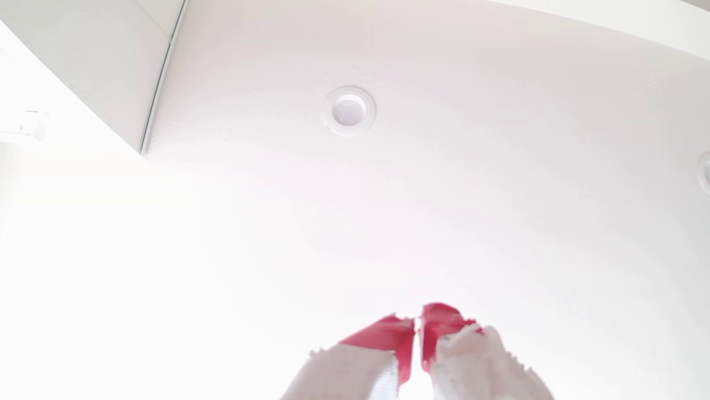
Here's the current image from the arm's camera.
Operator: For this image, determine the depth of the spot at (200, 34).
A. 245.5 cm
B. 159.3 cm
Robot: B.
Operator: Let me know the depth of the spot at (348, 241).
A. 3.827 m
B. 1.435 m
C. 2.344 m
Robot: B.
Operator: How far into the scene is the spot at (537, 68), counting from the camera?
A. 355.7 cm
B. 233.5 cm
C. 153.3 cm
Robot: C.
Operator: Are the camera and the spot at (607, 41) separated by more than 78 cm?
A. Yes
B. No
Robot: A.
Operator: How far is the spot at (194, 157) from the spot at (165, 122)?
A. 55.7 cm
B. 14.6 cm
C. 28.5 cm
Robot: B.
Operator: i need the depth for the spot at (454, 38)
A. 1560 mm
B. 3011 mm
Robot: A.
